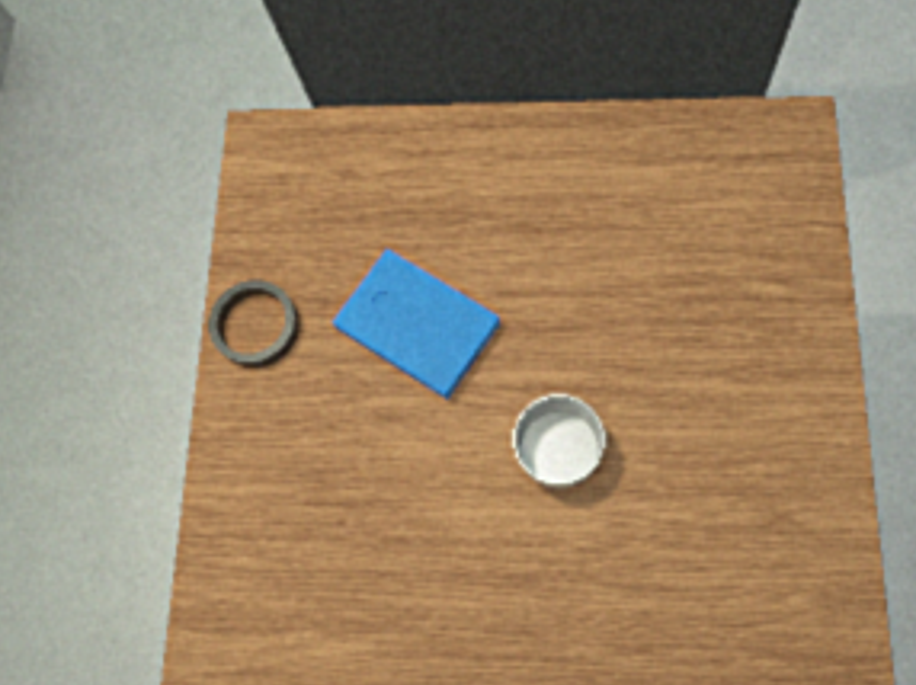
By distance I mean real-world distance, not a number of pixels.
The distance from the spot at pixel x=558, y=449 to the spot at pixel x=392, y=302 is 23.8 centimeters.
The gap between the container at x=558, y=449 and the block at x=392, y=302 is 8.5 centimeters.
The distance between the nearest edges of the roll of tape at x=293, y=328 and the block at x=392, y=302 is 4.2 centimeters.
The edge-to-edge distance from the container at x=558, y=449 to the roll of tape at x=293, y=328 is 26.9 centimeters.
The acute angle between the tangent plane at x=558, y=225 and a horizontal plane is 0 degrees.
